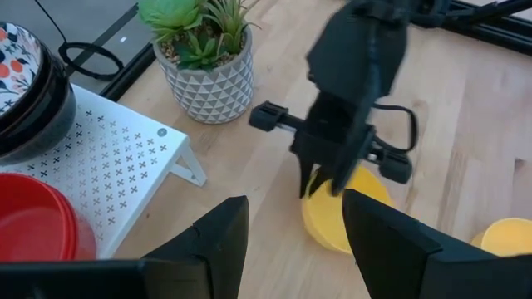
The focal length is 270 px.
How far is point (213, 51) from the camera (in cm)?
32.8
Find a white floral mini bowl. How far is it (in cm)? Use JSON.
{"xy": [21, 51], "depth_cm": 23.7}
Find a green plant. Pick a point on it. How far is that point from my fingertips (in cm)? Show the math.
Where the fingertips would meet: pixel (293, 199), depth ≈ 11.0 cm
Green plant: pixel (172, 16), depth ≈ 31.7 cm
Ahead = object depth - fingertip depth = 31.7 - 11.0 = 20.7 cm
Right of the fingertips ≈ -12.4 cm
Down from the fingertips ≈ -18.1 cm
Straight-line distance = sqrt(ahead^2 + right^2 + down^2) = sqrt(20.7^2 + (-12.4)^2 + (-18.1)^2) = 30.2 cm
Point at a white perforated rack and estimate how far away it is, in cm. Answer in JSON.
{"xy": [110, 163], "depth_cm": 25.6}
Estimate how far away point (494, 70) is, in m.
0.502
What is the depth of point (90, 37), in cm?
165.4
